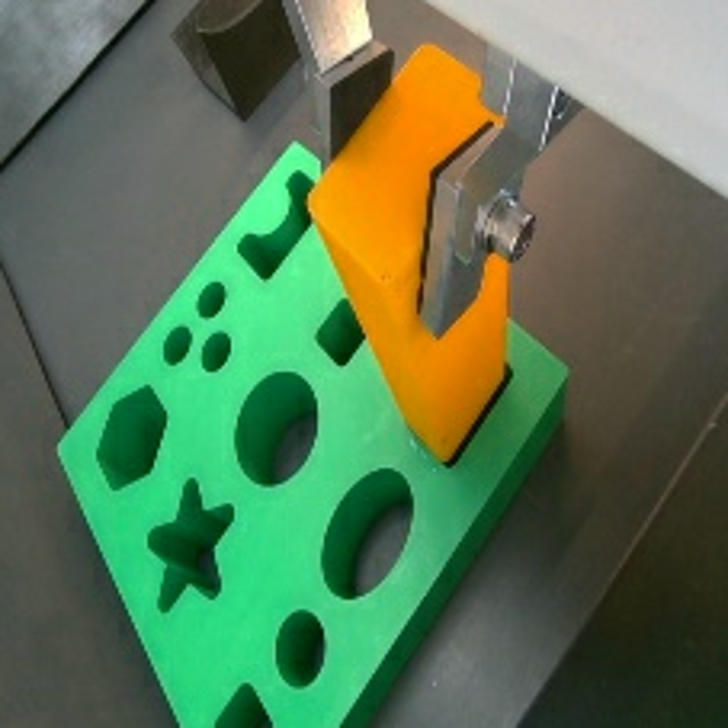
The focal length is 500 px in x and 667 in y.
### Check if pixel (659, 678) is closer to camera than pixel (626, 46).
no

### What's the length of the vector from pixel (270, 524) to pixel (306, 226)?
176 mm

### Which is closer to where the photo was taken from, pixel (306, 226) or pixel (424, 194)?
pixel (424, 194)

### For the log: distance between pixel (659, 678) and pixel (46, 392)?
452 mm

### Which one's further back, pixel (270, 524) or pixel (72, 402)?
pixel (72, 402)

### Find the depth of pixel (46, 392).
415 mm

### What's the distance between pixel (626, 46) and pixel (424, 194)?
67 mm

